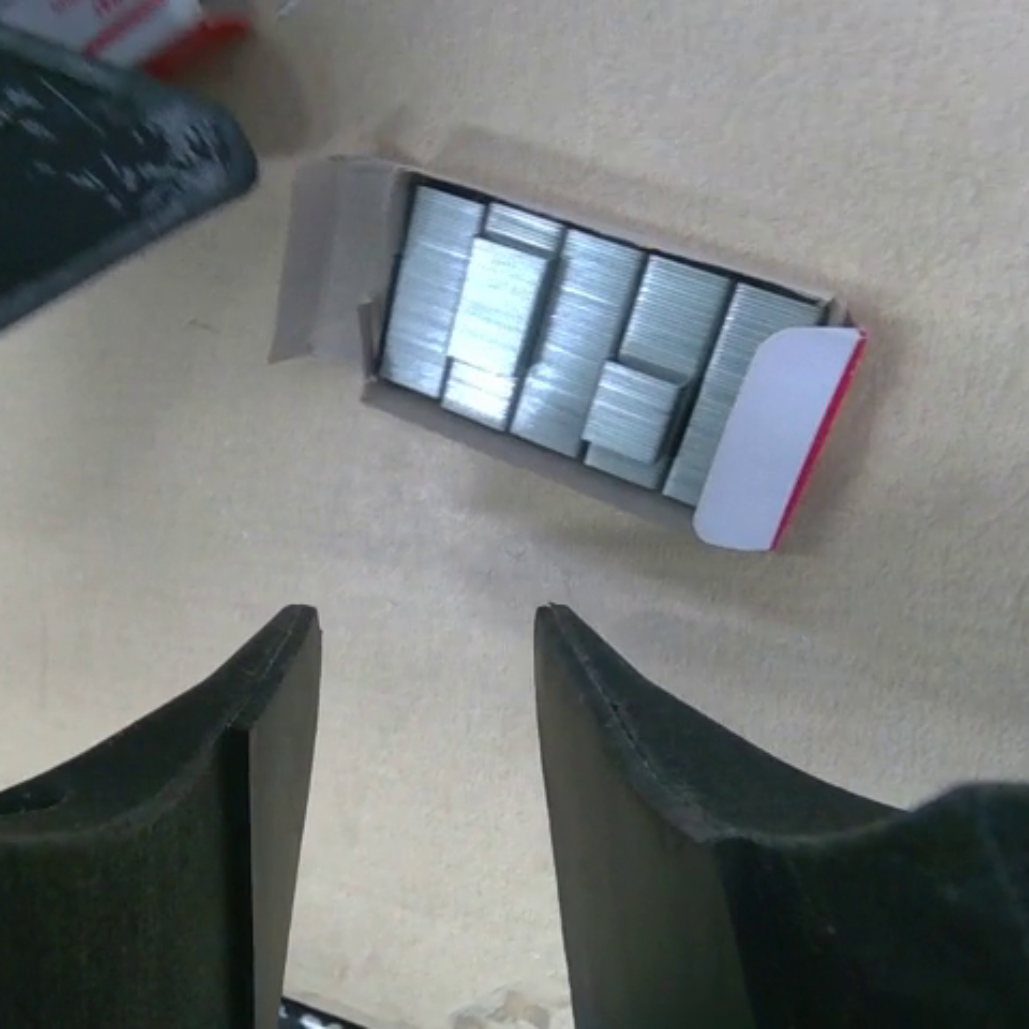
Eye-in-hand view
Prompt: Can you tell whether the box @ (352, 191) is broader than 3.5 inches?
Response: no

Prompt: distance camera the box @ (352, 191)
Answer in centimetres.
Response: 15.5

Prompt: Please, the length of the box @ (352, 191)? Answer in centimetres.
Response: 9.3

